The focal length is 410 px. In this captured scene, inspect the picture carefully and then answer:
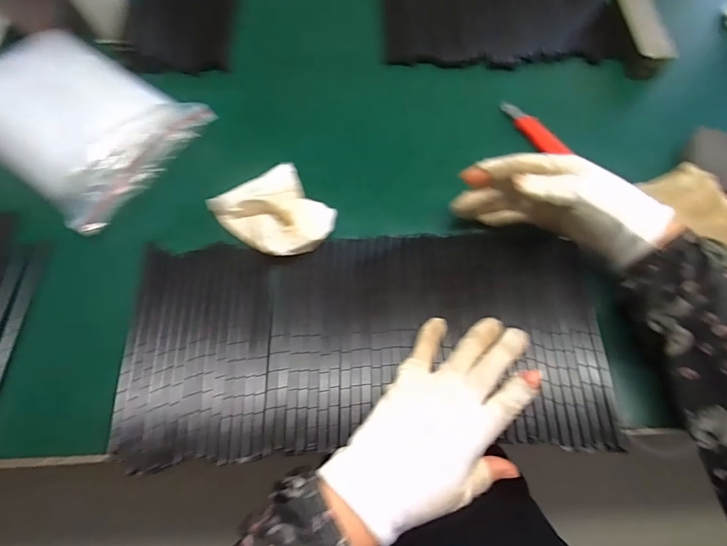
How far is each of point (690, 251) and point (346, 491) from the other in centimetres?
26.9

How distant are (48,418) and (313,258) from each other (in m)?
0.259

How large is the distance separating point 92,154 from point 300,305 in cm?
21.8

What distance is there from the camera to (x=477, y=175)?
12.69 inches

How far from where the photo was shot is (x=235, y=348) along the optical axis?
339 mm

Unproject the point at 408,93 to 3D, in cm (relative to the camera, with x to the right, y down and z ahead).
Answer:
(5.0, -19.0, 44.2)

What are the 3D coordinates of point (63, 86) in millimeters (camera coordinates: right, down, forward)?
(-276, -173, 415)

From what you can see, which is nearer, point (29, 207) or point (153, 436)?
point (153, 436)

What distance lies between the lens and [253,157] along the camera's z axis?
16.85 inches

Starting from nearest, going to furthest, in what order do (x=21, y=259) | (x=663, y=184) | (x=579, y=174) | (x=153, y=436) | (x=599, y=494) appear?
(x=579, y=174) → (x=153, y=436) → (x=663, y=184) → (x=21, y=259) → (x=599, y=494)

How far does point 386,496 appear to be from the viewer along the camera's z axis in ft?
0.817

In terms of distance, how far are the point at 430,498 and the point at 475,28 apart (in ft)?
1.571

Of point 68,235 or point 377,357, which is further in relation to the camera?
point 68,235

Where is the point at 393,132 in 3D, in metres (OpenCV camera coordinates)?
(0.033, -0.144, 0.428)

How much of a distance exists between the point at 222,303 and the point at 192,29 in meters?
0.329

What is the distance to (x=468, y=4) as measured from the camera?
0.486m

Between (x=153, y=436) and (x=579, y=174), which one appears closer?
(x=579, y=174)

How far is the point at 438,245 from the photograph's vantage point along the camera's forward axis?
1.189 ft

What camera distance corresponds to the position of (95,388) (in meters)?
0.399

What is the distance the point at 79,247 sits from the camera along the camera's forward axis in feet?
1.313

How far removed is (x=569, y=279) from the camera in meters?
0.340

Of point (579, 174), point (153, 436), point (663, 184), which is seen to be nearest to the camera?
point (579, 174)

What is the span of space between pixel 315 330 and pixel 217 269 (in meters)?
0.104
